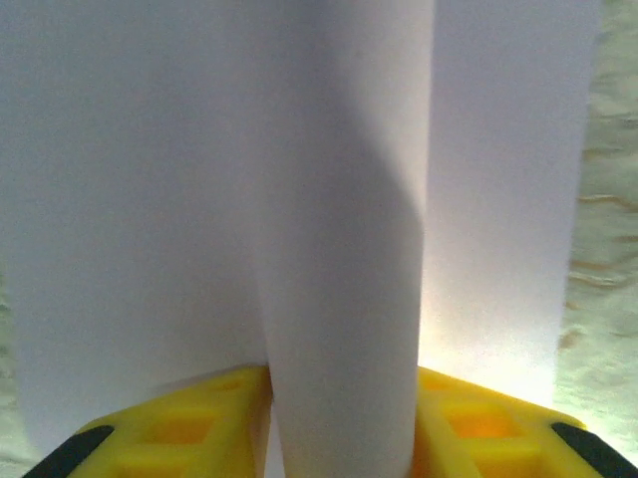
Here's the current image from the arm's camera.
How far into the scene is the sheet seen at [150, 199], counting from the camera?
[A] 0.08 metres
[B] 0.05 metres
[A]
How far does the camera sit from point [85, 81]?
[A] 0.16 metres
[B] 0.04 metres
[C] 0.07 metres
[D] 0.10 metres
[C]
Checking: how far is point [221, 433] from the sheet seen at [150, 199]?
[A] 0.05 metres
[B] 0.02 metres
[C] 0.03 metres
[D] 0.07 metres
[A]
From the camera's point of view, is point [367, 369] more than 0.027 metres away?
[A] No
[B] Yes
[B]
Depth reading at point [147, 262]?
[A] 0.08 metres
[B] 0.05 metres
[A]
What is the true 3D distance from point [367, 369] to point [221, 293]?
[A] 0.04 metres
[B] 0.08 metres
[C] 0.16 metres
[A]
Of the two, point [221, 293] and point [221, 433], which is closest to the camera?
[A] point [221, 293]
[B] point [221, 433]
[B]
What's the range from the camera to point [365, 405]?
[A] 0.05 metres
[B] 0.07 metres
[C] 0.03 metres
[D] 0.02 metres
[B]
